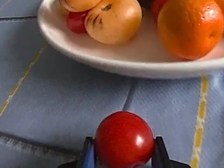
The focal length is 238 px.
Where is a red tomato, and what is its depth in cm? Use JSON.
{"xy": [125, 146], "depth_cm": 10.7}
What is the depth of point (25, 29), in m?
0.271
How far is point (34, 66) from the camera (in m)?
0.215
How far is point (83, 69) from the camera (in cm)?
19.7
